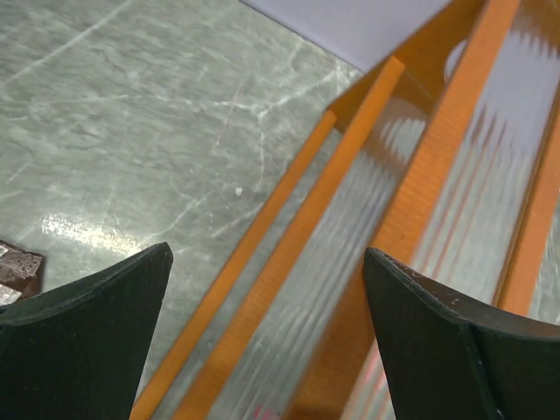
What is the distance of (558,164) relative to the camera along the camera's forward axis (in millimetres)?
225

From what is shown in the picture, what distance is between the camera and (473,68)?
0.677 feet

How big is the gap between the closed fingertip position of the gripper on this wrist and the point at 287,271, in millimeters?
139

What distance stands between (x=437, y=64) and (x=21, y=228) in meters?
0.460

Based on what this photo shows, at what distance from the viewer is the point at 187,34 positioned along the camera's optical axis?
45.4cm

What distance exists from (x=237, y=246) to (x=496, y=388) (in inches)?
14.30

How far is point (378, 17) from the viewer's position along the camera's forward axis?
1.604 feet

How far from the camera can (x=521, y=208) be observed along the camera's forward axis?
0.693 feet

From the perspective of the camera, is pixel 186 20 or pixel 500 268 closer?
pixel 500 268

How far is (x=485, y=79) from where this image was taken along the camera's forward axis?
0.207m

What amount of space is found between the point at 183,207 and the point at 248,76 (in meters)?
0.210

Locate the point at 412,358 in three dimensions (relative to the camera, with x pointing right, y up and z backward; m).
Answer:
(0.037, -0.040, -0.094)

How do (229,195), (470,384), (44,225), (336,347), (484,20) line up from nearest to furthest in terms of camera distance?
(470,384) → (336,347) → (484,20) → (44,225) → (229,195)

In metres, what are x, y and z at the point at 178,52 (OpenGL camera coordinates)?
(-0.130, 0.208, -0.444)

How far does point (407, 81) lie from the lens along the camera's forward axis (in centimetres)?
38.6

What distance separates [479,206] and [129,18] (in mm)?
449

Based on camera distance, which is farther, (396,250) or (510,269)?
(510,269)

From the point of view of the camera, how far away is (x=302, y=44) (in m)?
0.526

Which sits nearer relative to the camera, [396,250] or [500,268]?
[396,250]

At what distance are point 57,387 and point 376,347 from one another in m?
0.120

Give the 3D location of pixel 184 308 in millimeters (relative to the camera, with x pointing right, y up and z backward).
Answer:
(-109, -111, -395)

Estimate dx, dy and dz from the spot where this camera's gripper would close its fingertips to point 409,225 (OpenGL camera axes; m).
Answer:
(0.069, 0.011, -0.016)

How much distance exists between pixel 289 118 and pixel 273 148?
5.5 cm

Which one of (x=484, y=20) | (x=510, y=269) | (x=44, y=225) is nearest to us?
(x=510, y=269)

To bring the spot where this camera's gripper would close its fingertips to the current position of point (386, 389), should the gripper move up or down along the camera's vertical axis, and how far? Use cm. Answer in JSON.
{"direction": "down", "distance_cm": 6.2}

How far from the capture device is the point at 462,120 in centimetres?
19.3

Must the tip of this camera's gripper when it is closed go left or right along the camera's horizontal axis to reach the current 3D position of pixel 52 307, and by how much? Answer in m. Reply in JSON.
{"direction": "left", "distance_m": 0.047}
